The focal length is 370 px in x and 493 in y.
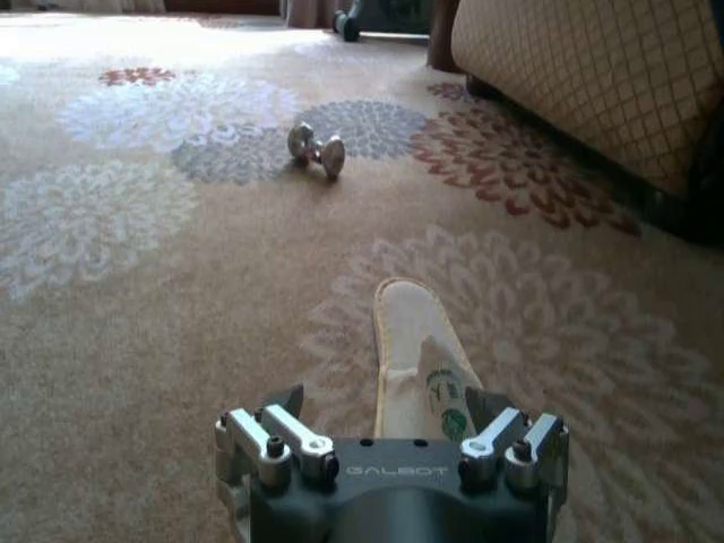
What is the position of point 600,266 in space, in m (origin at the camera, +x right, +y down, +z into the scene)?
(0.322, -0.009, 0.502)

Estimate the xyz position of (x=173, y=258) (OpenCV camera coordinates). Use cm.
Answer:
(-24.6, -1.6, 46.9)

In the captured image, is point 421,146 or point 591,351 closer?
point 591,351

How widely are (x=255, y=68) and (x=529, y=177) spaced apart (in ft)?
3.18

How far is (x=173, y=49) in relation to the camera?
144.0 cm

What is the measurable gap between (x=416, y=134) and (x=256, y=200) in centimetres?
42.3

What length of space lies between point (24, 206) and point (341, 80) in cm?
86.9

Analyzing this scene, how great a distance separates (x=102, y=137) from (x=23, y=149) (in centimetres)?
12.4

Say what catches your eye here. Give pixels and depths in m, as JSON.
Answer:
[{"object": "flat pale wrapper", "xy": [412, 356], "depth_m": 0.357}, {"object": "carpet", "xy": [136, 375], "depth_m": 0.339}]

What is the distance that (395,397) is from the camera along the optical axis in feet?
1.04

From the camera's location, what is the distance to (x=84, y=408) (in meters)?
0.31

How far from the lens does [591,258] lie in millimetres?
517

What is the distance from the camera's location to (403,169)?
0.70 meters

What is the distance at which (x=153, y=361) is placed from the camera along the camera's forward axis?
1.153 feet

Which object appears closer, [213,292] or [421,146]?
[213,292]

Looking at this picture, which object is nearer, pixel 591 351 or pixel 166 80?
pixel 591 351

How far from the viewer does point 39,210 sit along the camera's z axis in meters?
0.54

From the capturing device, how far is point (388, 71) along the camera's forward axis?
51.92 inches
